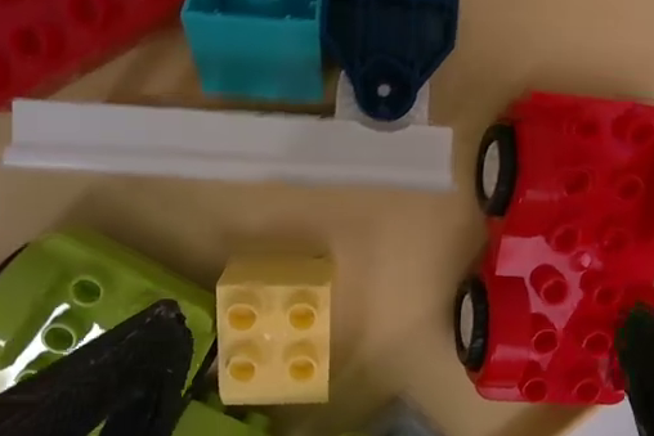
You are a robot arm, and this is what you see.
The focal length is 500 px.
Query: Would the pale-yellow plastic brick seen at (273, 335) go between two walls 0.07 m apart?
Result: Yep.
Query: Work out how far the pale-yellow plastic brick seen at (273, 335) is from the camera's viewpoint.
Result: The pale-yellow plastic brick seen at (273, 335) lies at roughly 14.4 cm from the camera.
